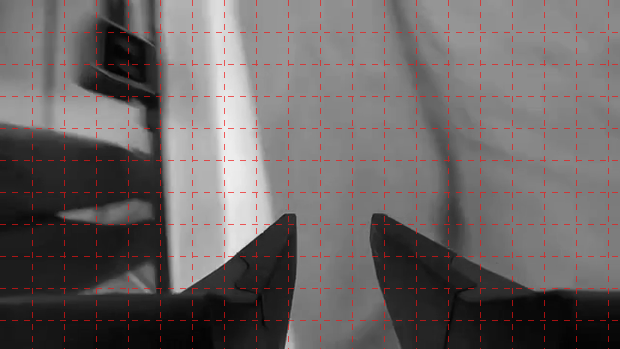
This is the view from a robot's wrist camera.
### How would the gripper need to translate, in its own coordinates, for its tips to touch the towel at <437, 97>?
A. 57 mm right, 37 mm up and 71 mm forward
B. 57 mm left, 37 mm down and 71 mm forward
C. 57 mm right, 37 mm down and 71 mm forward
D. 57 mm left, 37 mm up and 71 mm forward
A

